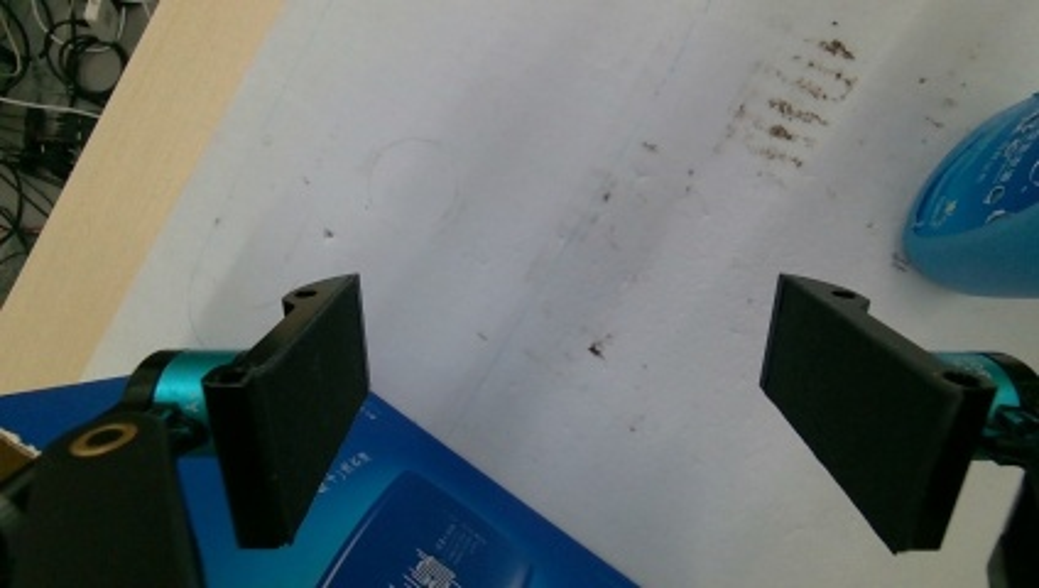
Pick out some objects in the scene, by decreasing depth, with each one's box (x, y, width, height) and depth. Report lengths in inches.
- black cable: [39, 17, 91, 88], 42.5 in
- blue box: [0, 377, 635, 211], 7.8 in
- blue bottle: [904, 96, 135, 200], 7.6 in

